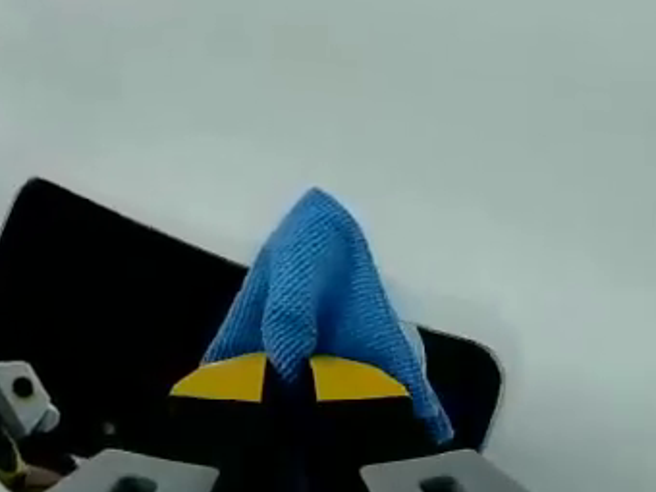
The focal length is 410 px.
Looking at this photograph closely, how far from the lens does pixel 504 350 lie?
0.438ft

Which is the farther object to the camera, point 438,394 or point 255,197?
point 255,197

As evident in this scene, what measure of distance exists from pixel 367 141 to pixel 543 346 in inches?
4.12

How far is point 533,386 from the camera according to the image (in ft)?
0.428

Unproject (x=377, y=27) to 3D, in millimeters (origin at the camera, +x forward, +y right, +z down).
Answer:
(163, 25, -97)

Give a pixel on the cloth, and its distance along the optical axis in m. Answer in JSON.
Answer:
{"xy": [311, 284], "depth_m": 0.108}

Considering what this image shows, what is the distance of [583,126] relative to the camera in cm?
14.8

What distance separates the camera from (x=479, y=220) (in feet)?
0.473

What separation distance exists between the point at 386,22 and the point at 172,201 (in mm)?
125

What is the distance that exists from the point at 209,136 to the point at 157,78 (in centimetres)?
4.7

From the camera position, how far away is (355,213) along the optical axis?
5.81 inches

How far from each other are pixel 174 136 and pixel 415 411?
0.465 feet

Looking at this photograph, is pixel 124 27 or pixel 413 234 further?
pixel 124 27

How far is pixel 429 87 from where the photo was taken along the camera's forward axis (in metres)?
0.156

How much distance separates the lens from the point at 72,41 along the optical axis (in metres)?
0.180

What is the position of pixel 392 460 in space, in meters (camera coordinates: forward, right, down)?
(0.069, 0.014, 0.041)

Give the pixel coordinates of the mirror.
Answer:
(99, 303)

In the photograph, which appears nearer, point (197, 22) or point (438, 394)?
point (438, 394)

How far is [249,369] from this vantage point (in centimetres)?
9.8
